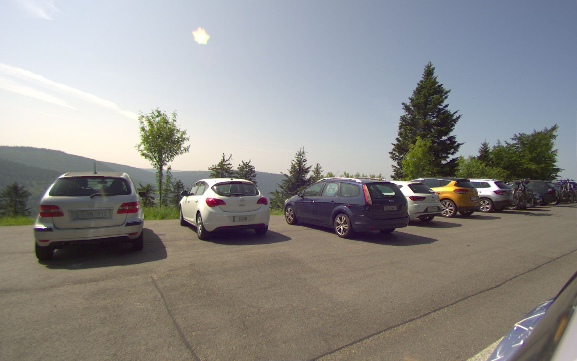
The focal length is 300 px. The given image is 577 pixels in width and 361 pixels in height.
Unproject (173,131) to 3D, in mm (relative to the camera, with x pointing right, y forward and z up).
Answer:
(-4824, 12909, 1920)

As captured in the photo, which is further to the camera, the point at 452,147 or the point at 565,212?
the point at 452,147

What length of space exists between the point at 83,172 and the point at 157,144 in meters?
7.40

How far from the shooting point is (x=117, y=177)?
233 inches

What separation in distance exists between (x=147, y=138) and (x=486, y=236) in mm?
12414

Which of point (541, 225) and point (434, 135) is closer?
point (541, 225)

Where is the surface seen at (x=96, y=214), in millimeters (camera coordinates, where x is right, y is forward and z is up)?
(-3466, 5510, -671)

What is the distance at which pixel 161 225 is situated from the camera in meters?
9.61

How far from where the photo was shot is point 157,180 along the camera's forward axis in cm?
1329

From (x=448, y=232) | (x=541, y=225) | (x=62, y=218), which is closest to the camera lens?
(x=62, y=218)

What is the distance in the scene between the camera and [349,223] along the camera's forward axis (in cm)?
745

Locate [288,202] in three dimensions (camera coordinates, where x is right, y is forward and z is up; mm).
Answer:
(119, 10064, -814)

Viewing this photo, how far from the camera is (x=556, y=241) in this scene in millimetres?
7229

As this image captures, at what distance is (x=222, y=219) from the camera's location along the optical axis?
6943mm

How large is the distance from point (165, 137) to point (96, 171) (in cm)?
683

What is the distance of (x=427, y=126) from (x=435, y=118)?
7.35 feet

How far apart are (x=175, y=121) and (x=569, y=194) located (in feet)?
76.8

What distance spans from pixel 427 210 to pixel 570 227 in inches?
176

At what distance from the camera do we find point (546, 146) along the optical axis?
42310 millimetres

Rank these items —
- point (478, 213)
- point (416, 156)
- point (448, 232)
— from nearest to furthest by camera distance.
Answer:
point (448, 232), point (478, 213), point (416, 156)

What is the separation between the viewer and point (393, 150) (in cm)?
2708

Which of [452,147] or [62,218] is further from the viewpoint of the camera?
[452,147]

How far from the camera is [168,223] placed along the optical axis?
32.9 ft
